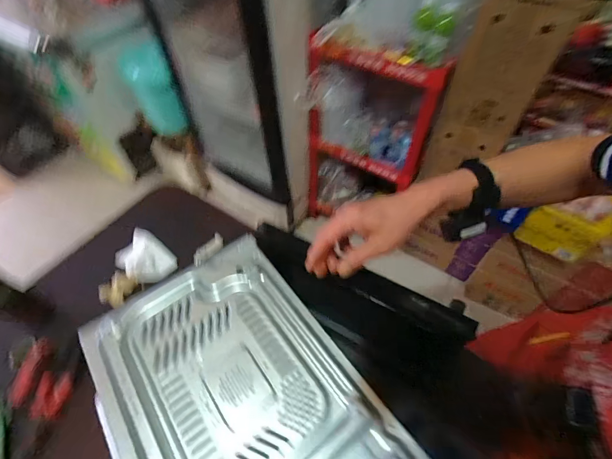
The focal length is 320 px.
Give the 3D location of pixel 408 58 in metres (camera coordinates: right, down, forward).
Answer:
(0.308, -0.515, 0.966)

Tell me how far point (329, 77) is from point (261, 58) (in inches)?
16.19

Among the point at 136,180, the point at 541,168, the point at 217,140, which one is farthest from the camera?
the point at 136,180

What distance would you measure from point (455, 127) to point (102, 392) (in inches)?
43.03

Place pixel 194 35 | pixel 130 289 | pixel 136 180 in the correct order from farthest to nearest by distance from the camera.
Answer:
pixel 136 180 → pixel 194 35 → pixel 130 289

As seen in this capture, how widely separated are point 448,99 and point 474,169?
0.700m

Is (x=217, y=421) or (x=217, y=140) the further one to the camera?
(x=217, y=140)

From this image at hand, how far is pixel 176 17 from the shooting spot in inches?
47.96

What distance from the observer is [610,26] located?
0.882 meters

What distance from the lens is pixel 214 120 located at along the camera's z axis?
144.4 cm

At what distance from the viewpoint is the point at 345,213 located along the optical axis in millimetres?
387

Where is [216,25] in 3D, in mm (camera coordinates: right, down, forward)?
(-328, -754, 1185)

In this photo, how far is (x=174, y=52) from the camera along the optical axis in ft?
4.364

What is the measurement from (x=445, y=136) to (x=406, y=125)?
153mm

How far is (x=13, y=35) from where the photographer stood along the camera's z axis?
151.7cm

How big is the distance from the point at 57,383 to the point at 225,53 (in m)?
1.232

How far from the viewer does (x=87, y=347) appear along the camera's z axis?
41.6 cm

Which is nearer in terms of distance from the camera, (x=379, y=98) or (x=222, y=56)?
(x=379, y=98)

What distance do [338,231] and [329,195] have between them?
1.151 m

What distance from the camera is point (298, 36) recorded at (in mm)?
1314

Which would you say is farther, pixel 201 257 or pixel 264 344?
pixel 201 257

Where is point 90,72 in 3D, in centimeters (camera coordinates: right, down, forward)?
(-97.3, -71.2, 145.3)

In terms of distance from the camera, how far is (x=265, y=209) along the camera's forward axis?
1.595 meters
